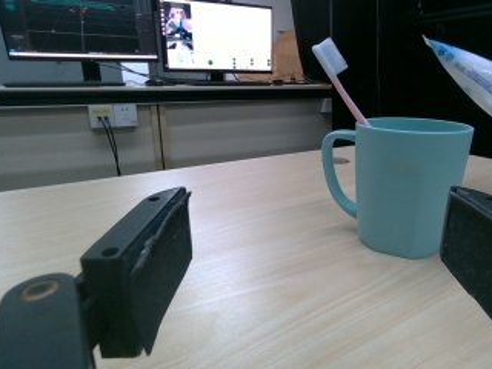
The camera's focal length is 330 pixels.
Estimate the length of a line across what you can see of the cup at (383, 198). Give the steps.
Real size ~ 12.3 cm
Endpoints: (372, 248), (402, 116)
Size in pixels = sqrt((402 - 372)**2 + (248 - 116)**2) = 135 px
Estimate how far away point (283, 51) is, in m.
2.011
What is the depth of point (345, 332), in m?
0.187
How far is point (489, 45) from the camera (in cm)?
103.7
